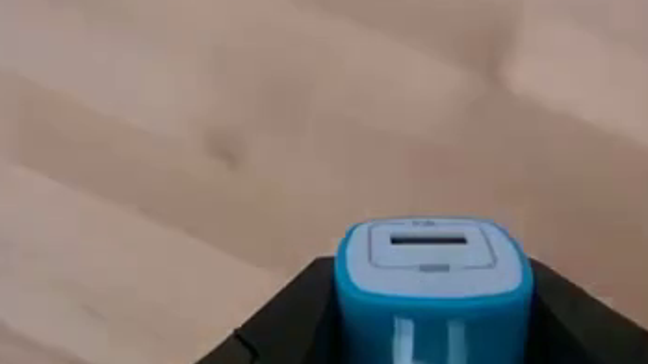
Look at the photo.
From the viewpoint of this shot, is the spot at (647, 337) under 42 millimeters away? True or false? False
Please report the distance between the lens and the spot at (93, 294). Depth: 352 millimeters.
The spot at (175, 281) is how far from the camera? 343 millimeters from the camera.
farther from camera: the spot at (30, 71) or the spot at (647, 125)? The spot at (30, 71), by depth.
Checking: how far is the spot at (561, 264) from my camera right now? It's roughly 304 millimeters from the lens.
Need depth of the spot at (296, 162) from the camera. Roughly 324 millimeters from the viewpoint.
